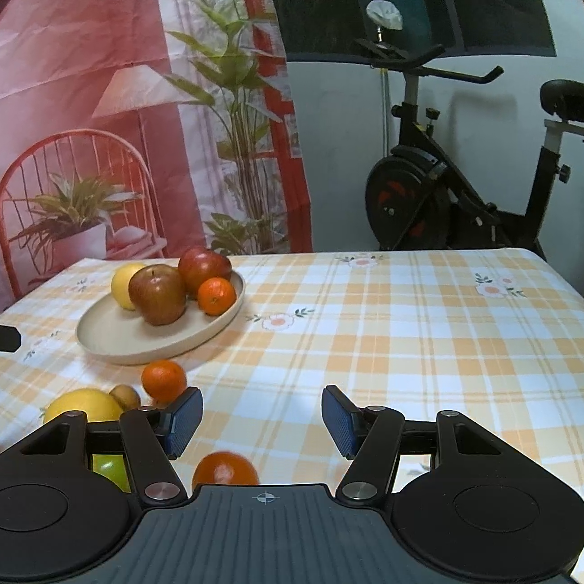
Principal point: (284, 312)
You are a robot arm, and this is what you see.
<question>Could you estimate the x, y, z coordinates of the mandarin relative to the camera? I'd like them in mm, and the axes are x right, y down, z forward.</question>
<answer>(-72, 49, 237)</answer>
